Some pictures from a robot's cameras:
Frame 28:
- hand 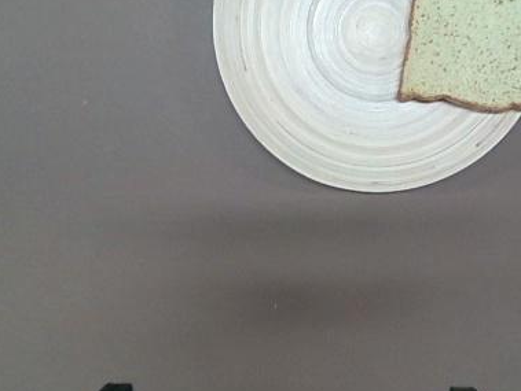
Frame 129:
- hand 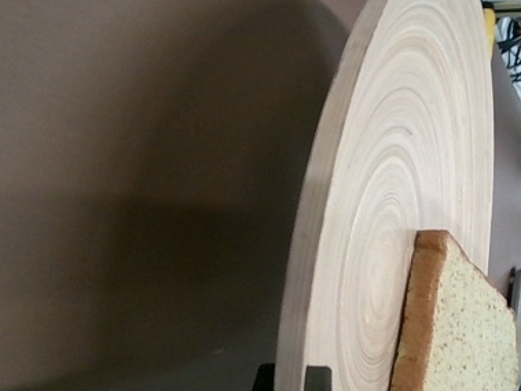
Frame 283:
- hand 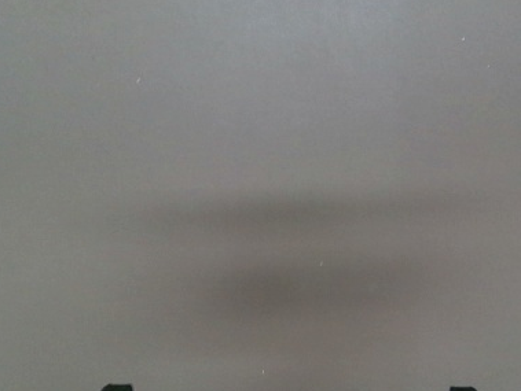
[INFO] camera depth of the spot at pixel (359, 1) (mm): 536
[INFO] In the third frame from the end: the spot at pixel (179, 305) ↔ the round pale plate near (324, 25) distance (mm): 321
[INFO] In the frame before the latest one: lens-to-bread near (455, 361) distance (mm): 271
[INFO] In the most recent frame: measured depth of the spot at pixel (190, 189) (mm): 599
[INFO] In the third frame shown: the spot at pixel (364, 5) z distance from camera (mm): 536
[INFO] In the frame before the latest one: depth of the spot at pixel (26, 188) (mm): 160
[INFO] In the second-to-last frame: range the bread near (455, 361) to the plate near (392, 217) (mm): 96
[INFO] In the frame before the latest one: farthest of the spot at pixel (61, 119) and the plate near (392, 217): plate near (392, 217)
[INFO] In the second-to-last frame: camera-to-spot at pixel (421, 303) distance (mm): 253
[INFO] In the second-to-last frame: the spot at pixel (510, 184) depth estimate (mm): 935
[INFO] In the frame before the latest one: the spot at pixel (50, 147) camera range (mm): 164
